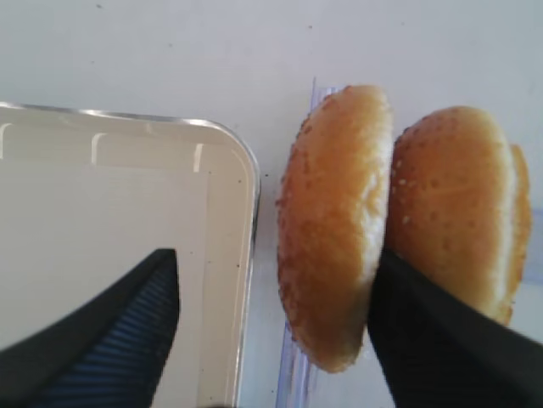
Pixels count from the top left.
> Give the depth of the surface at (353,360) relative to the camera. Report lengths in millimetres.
116
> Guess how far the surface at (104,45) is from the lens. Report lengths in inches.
8.8
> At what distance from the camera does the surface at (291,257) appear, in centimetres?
11.8
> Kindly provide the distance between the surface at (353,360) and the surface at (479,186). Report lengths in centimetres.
5.8
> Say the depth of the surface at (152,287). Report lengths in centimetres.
9.7
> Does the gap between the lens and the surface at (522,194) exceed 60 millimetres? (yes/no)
Yes.
